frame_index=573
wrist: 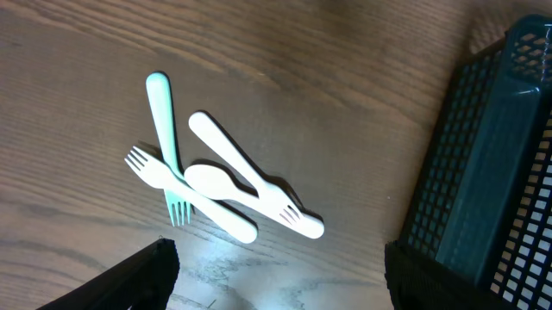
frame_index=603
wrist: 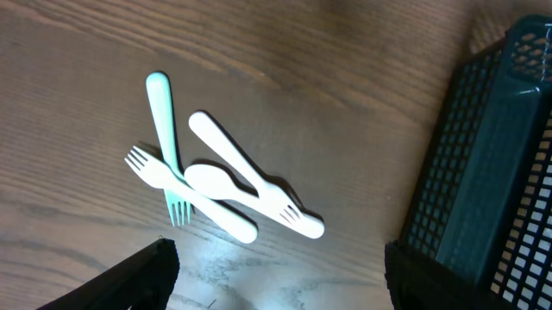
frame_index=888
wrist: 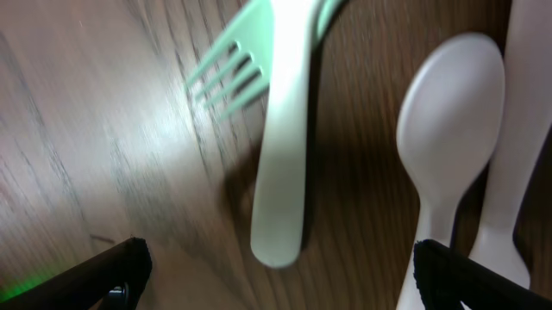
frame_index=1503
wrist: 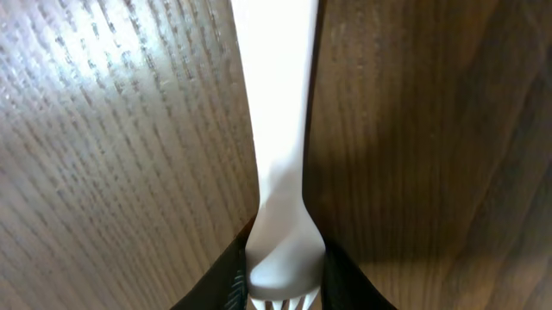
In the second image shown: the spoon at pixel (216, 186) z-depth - 29 cm
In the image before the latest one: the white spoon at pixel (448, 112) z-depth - 10 cm
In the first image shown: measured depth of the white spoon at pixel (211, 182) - 29 cm
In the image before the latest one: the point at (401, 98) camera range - 10 cm
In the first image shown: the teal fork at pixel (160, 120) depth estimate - 29 cm
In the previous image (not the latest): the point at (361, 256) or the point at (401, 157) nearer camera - the point at (401, 157)
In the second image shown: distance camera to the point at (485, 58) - 25 cm
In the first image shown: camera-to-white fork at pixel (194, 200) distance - 30 cm
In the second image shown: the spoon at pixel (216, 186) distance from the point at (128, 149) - 10 cm
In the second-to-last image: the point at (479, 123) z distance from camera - 10 cm
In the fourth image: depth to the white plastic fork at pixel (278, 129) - 7 cm
